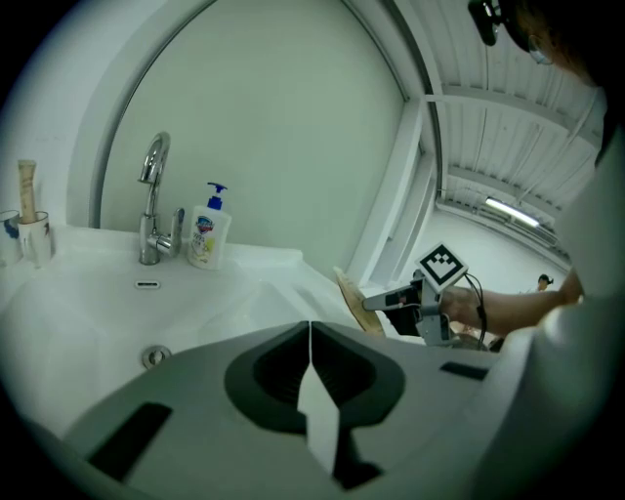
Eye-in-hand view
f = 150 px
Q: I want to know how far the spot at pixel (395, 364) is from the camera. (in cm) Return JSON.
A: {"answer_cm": 4.9}
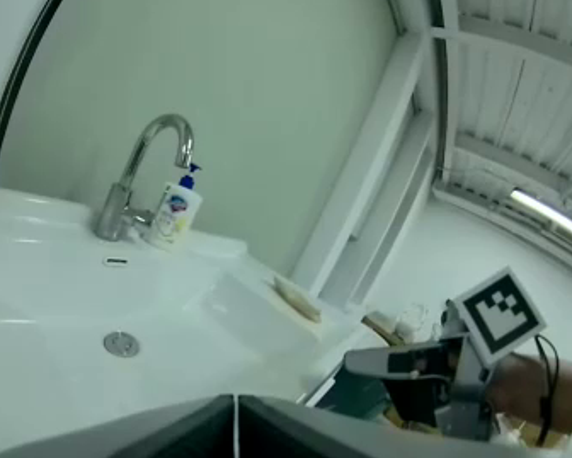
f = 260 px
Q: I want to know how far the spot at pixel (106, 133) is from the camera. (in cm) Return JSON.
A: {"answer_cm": 51.9}
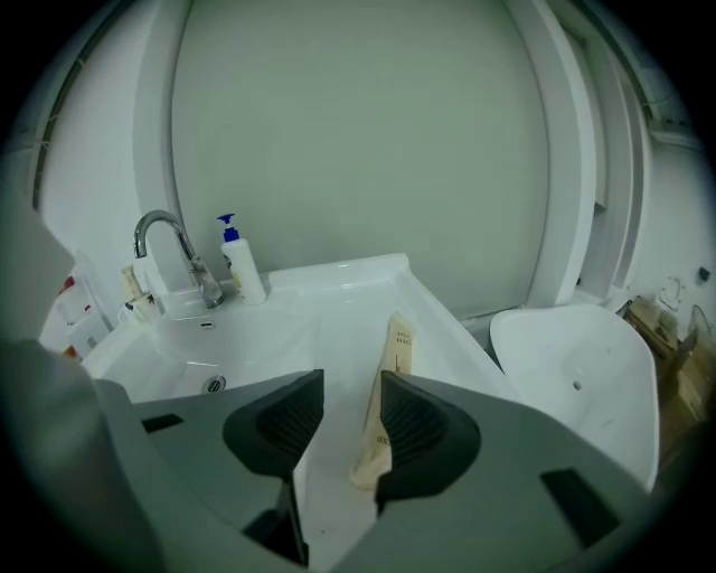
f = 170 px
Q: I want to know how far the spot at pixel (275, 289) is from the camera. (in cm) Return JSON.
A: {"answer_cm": 39.2}
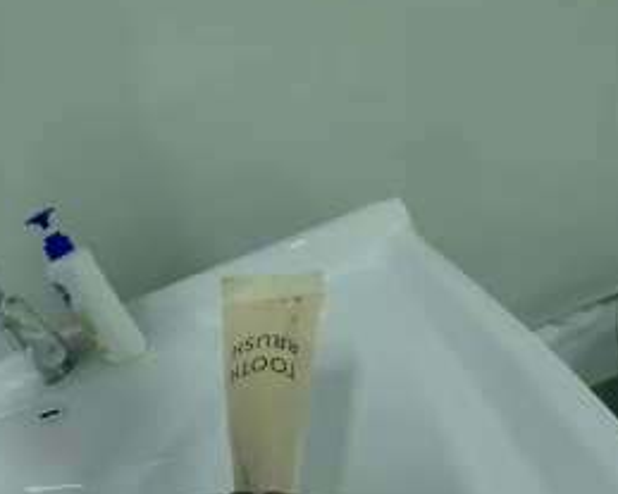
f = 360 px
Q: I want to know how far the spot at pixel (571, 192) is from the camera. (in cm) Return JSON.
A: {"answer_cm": 57.9}
